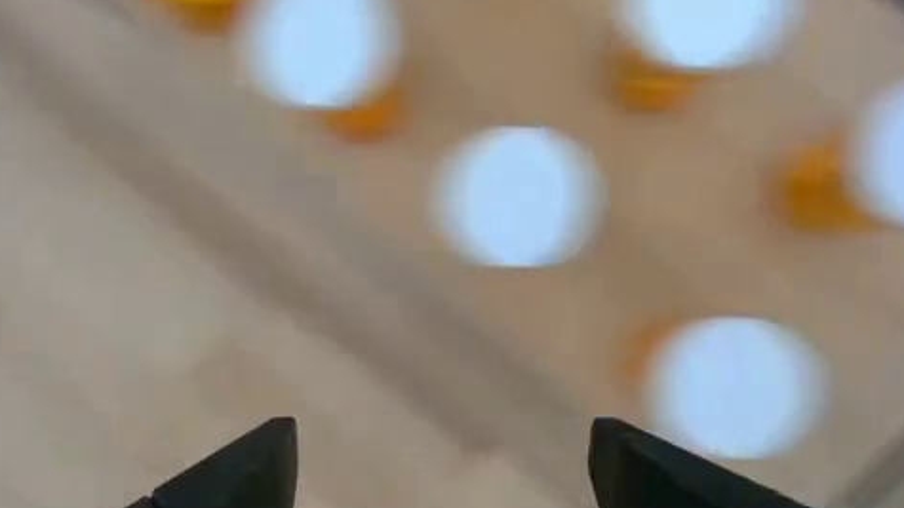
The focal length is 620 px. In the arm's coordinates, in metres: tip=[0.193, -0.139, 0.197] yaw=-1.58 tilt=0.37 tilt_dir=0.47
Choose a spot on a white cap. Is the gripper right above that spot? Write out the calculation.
White cap: pixel (522, 195)
Spot straight below the gripper: (487, 359)
Offset right in the image: about 0.013 m
Offset up in the image: about 0.061 m
Image right, in the arm's axes = (cos(yaw), sin(yaw)) = (cos(-1.58), sin(-1.58)) = (-0.009, -1.000)
Image up, in the arm's axes = (-sin(yaw), cos(yaw)) = (1.000, -0.009)
Move = offset right * image right + offset up * image up = 0.013 * (-0.009, -1.000) + 0.061 * (1.000, -0.009) = (0.061, -0.014) m
Goal = tip + move = (0.193, -0.139) + (0.061, -0.014) = (0.254, -0.153) m
Length of the move = sqrt(0.061^2 + (-0.014)^2) = 0.063 m
Lined up (within 0.02 m)? 0.063 >= 0.02, so no
